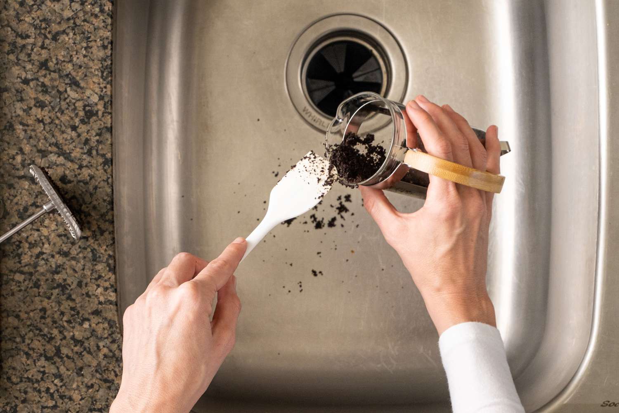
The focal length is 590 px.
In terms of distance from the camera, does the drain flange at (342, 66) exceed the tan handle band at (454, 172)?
Yes
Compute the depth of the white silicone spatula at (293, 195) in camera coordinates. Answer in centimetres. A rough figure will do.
49 cm
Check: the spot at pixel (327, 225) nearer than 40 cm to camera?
No
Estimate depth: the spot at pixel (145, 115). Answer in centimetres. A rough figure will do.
57 cm
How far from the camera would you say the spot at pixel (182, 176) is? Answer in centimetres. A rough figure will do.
57 cm
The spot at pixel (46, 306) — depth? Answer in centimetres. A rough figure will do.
53 cm
